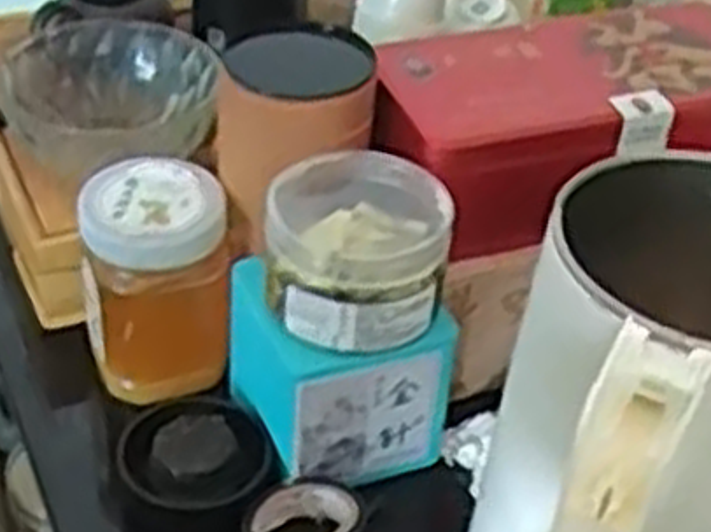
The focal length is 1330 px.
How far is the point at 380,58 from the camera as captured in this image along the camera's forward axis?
649 mm

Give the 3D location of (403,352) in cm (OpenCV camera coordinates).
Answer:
(2.2, 3.9, 59.9)

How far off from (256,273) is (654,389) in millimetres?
253

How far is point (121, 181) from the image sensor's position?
2.107ft

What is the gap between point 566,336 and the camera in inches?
20.21

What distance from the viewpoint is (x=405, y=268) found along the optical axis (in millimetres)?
576

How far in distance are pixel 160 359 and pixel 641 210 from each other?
0.991 ft

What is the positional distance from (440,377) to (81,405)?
22.8 centimetres

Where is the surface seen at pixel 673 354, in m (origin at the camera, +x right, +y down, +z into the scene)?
(0.104, 0.029, 0.435)

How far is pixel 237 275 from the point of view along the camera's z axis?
2.125ft

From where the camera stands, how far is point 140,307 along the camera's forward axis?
0.699 meters

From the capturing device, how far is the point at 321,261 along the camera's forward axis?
1.901ft

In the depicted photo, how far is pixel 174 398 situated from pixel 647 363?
30.0cm

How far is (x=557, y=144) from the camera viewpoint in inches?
24.83

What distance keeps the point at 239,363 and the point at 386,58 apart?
17.2 centimetres

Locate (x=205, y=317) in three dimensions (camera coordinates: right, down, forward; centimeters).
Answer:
(-8.0, 2.8, 71.2)

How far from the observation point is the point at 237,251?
0.660m

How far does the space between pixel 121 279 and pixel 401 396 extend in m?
0.145
